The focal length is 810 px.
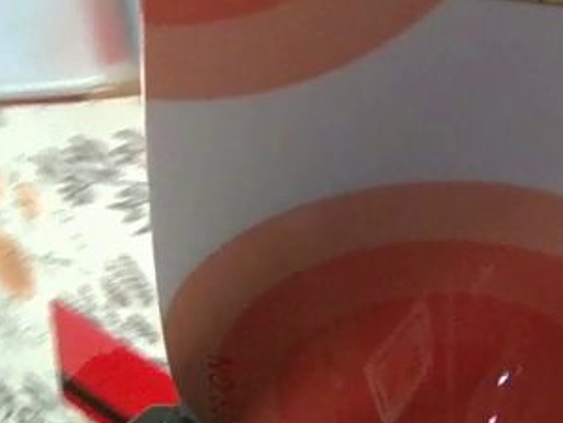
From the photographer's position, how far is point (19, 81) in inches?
9.41

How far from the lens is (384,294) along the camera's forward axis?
2.95 inches

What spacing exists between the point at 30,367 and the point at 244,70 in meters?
0.338

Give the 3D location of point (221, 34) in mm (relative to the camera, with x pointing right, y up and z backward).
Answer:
(-4, 13, -61)

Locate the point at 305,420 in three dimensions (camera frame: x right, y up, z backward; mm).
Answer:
(3, -22, -86)

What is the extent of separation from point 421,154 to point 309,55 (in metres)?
0.013

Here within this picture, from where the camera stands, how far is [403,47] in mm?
60

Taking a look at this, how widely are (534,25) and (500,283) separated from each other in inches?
1.01

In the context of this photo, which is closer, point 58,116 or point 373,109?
point 373,109

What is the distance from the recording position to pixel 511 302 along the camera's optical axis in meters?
0.074

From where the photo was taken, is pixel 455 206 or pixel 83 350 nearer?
pixel 455 206

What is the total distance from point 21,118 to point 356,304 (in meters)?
0.253

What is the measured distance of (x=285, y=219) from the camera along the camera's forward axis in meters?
0.071

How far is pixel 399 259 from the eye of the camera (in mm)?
72

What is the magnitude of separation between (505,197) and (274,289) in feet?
0.076

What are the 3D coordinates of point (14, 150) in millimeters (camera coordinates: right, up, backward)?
(-97, 23, -317)

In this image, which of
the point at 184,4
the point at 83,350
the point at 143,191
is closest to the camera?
the point at 184,4

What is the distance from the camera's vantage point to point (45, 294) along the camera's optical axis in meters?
0.341

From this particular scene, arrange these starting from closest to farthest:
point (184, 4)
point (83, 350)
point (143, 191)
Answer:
point (184, 4)
point (143, 191)
point (83, 350)

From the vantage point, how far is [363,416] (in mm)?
84

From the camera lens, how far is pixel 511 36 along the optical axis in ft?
0.192

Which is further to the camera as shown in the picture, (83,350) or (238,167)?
(83,350)

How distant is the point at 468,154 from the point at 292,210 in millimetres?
16
